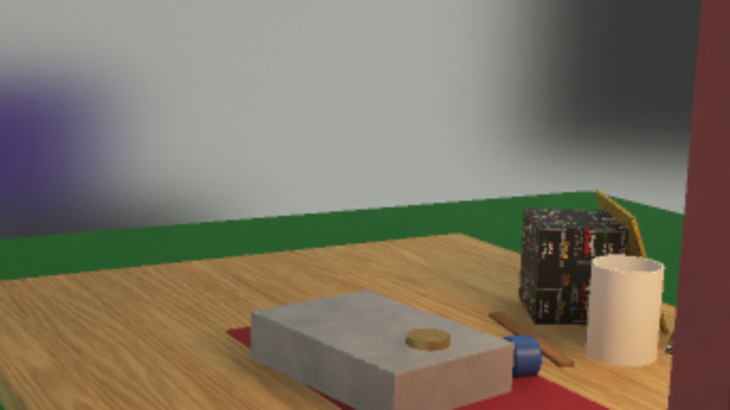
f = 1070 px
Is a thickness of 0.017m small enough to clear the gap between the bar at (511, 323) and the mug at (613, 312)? Yes
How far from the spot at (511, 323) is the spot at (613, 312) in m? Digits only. 0.152
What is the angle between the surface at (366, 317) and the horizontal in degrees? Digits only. 0
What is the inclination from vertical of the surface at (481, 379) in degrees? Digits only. 0
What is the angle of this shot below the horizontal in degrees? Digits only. 11
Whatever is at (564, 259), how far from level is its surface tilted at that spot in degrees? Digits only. 90
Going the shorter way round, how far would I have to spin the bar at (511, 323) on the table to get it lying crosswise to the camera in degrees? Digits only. 73
